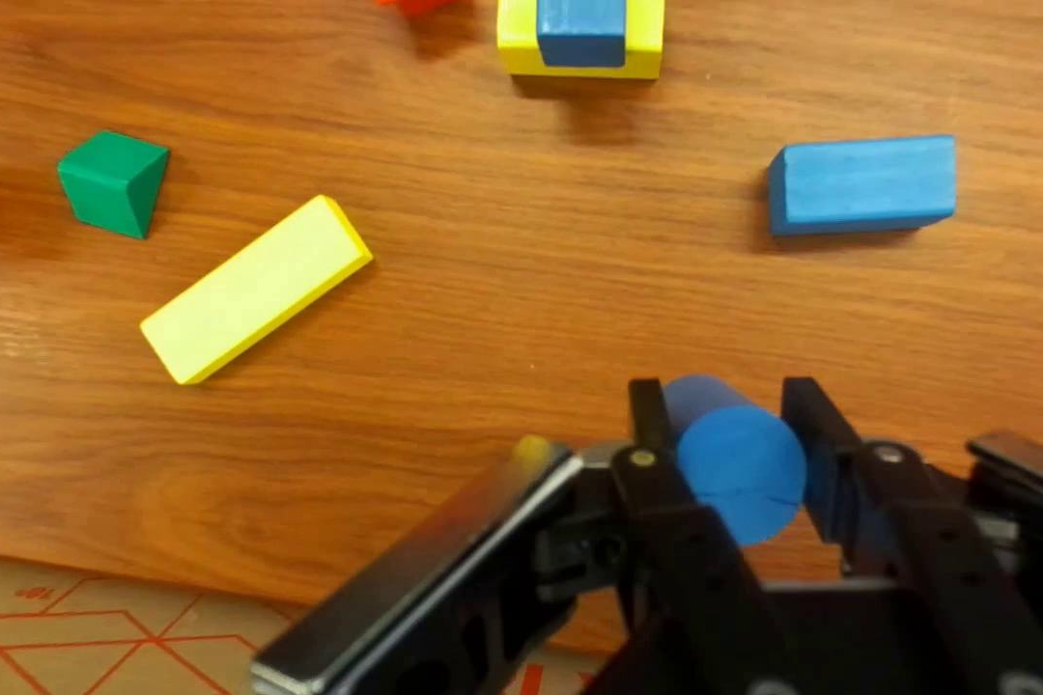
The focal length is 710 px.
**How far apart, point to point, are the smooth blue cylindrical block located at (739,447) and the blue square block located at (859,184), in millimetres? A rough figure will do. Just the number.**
153

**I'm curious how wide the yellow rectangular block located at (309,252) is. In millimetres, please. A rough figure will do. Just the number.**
32

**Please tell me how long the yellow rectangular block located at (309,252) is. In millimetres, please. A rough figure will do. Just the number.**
94

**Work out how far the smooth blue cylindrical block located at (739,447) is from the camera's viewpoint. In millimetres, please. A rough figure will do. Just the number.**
146

